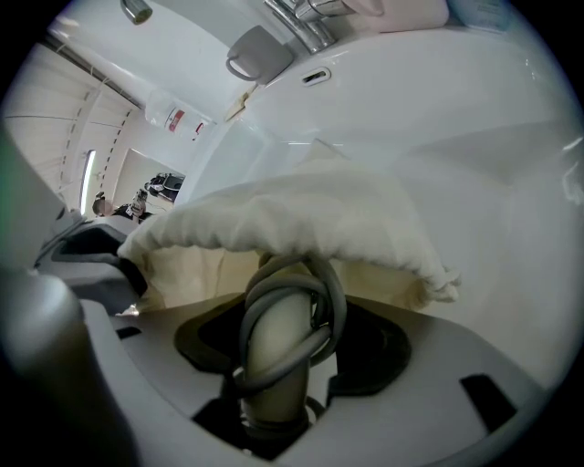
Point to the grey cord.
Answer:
(337, 297)

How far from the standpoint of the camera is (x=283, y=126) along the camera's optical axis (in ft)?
0.88

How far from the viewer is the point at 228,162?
1.209 feet

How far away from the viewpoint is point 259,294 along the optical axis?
69 mm

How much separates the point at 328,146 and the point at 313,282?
9.70 inches

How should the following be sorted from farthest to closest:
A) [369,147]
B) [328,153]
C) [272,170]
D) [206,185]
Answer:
1. [206,185]
2. [272,170]
3. [328,153]
4. [369,147]

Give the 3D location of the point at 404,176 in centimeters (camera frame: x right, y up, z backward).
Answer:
(13.7, 6.3, -13.3)

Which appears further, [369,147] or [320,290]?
[369,147]

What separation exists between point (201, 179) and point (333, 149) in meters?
0.37

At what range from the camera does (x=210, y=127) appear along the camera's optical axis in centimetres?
95.6

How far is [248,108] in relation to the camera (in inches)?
10.73

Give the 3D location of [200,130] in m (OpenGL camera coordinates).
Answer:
(-0.805, 0.869, -0.939)

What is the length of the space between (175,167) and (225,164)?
1262 mm

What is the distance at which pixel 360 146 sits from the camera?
18.1cm

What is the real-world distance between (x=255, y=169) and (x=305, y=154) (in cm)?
17.5

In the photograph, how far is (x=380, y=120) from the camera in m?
0.13

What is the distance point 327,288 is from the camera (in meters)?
0.07

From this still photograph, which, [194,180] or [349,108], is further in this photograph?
[194,180]
